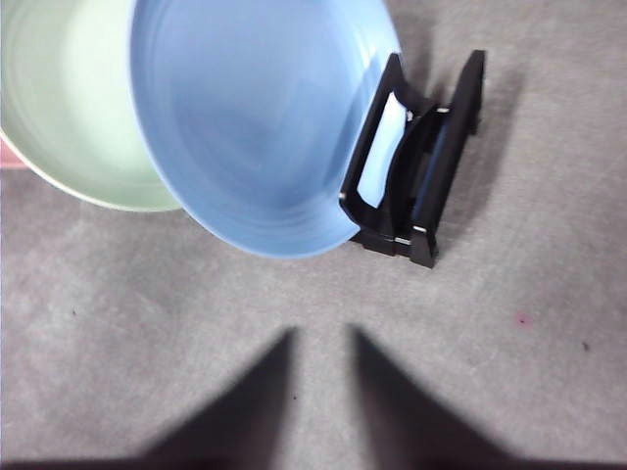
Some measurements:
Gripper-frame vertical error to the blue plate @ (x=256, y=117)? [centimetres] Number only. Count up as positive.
3.9
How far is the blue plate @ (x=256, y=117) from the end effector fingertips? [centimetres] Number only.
19.2
